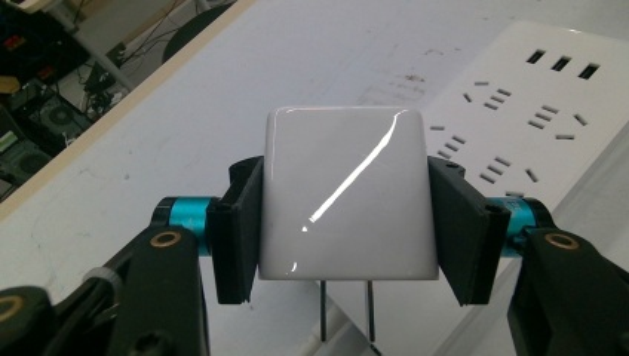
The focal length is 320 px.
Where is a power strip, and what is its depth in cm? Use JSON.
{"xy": [525, 120], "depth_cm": 17.1}
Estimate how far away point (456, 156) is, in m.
0.172
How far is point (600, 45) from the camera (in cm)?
18.2
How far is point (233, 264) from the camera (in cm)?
6.5
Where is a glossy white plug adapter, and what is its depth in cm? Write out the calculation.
Position in the image: (347, 232)
Opposite edges: (348, 109), (348, 279)
Apparent span = 279 - 109 = 170 px
Real span: about 4.3 cm
Depth = focal length * real span / apparent span = 320 * 4.3 / 170 = 8.1 cm
